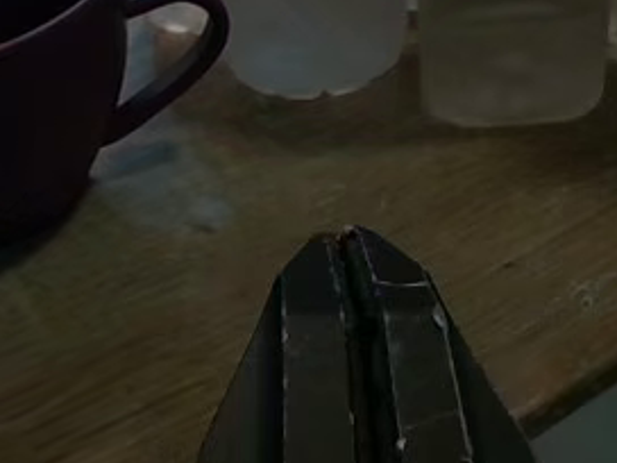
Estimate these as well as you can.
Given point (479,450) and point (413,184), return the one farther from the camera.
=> point (413,184)
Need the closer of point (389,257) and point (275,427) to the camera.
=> point (275,427)
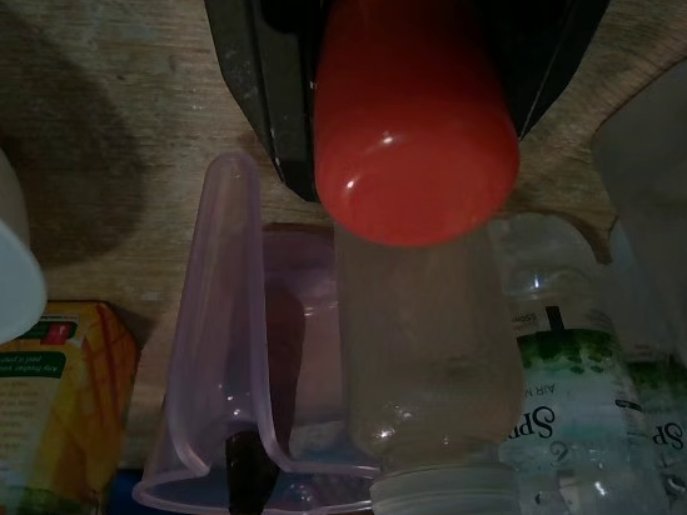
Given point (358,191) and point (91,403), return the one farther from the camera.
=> point (91,403)
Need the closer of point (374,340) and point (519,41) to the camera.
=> point (519,41)
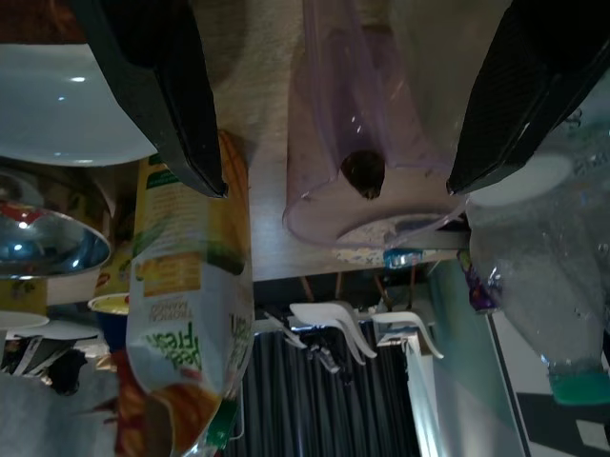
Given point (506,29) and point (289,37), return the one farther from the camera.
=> point (289,37)
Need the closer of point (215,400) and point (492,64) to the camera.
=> point (492,64)
